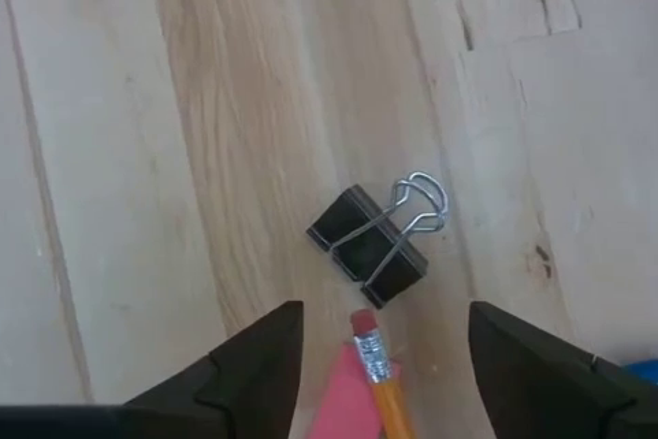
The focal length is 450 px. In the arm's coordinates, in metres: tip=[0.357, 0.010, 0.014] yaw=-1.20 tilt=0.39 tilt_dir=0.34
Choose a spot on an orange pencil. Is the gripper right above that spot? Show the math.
Orange pencil: pixel (368, 341)
Spot straight below the gripper: (379, 304)
Offset right in the picture ≈ -0.003 m
Offset up in the picture ≈ -0.011 m
Picture right, in the arm's axes = (cos(yaw), sin(yaw)) = (cos(-1.20), sin(-1.20)) = (0.362, -0.932)
Picture up, in the arm's axes = (-sin(yaw), cos(yaw)) = (0.932, 0.362)
Move = offset right × picture right + offset up × picture up = -0.003 × (0.362, -0.932) + (-0.011) × (0.932, 0.362) = (-0.011, -0.001) m
Target = tip + move = (0.357, 0.010) + (-0.011, -0.001) = (0.346, 0.009) m
Distance to move = √((-0.011)² + (-0.001)²) = 0.011 m
Lined up (within 0.02 m)? 0.011 < 0.02, so yes
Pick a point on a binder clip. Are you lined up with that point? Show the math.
Binder clip: pixel (353, 231)
Spot straight below the gripper: (379, 304)
Offset right in the picture ≈ -0.008 m
Offset up in the picture ≈ 0.021 m
Picture right, in the arm's axes = (cos(yaw), sin(yaw)) = (cos(-1.20), sin(-1.20)) = (0.362, -0.932)
Picture up, in the arm's axes = (-sin(yaw), cos(yaw)) = (0.932, 0.362)
Move = offset right × picture right + offset up × picture up = -0.008 × (0.362, -0.932) + 0.021 × (0.932, 0.362) = (0.017, 0.015) m
Target = tip + move = (0.357, 0.010) + (0.017, 0.015) = (0.374, 0.025) m
Distance to move = √(0.017² + 0.015²) = 0.023 m
Lined up (within 0.02 m)? 0.023 ≥ 0.02, so no
